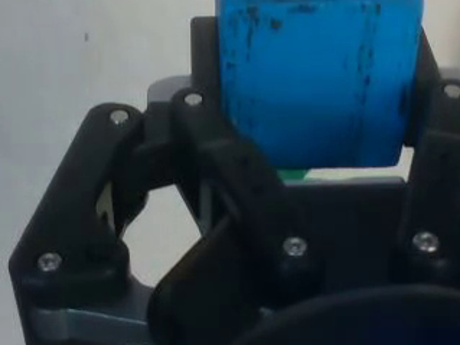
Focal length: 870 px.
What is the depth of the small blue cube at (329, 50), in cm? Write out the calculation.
Actual size: about 4.1 cm
Edges: (220, 54), (419, 47)
Size in pixels = sqrt((419 - 220)^2 + (54 - 47)^2) = 199 px
Distance from the camera = focal length * actual size / size in pixels = 870 * 4.1 / 199 = 17.9 cm
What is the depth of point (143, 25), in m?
0.462
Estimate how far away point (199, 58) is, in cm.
19.6
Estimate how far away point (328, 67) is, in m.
0.184
